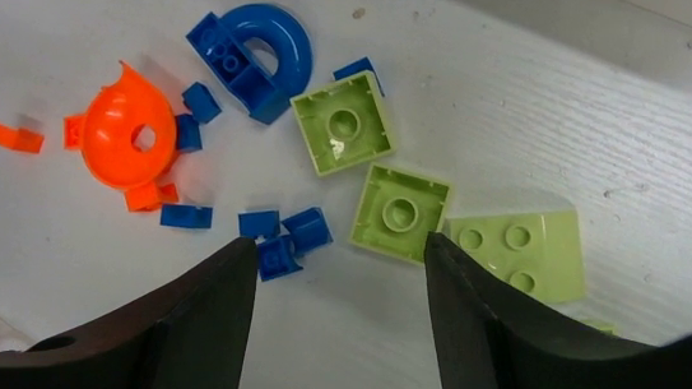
[request] Would pulling the lime brick at (x=532, y=250) toward the lime green square lego at (x=402, y=205) mean dragging it to the left in the image?
[reply] Yes.
[request] If the gripper moved sideways into the orange round lego at (x=128, y=129), which side of the gripper, left or right, would trail behind the contact, as the camera sees it?
[reply] Right.
[request] If you cut the picture in two and binned the half without the orange round lego at (x=128, y=129), which half, left or right, did you bin?
[reply] Right.
